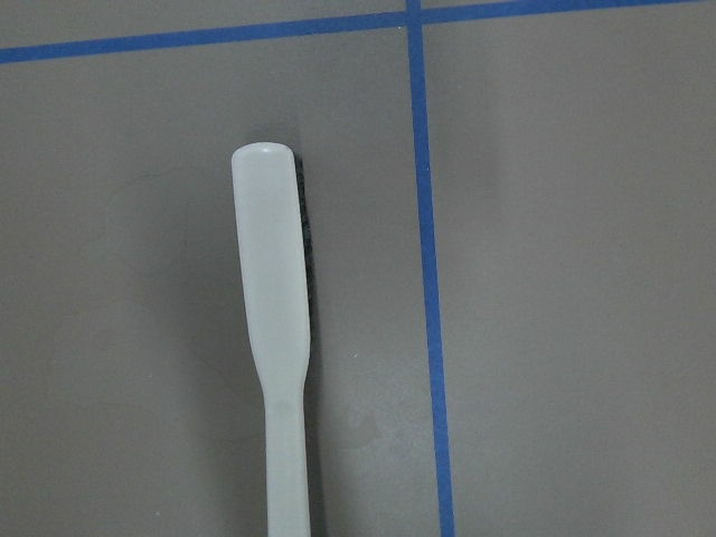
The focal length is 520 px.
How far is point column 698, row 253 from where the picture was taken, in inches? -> Approx. 14.0 in.
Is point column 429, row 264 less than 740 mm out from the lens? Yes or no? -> Yes.
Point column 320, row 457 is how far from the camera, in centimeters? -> Approx. 37.3 cm.
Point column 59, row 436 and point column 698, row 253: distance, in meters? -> Approx. 0.475 m.
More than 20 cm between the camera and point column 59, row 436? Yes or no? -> Yes.
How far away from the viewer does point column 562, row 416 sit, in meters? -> Approx. 0.365 m.
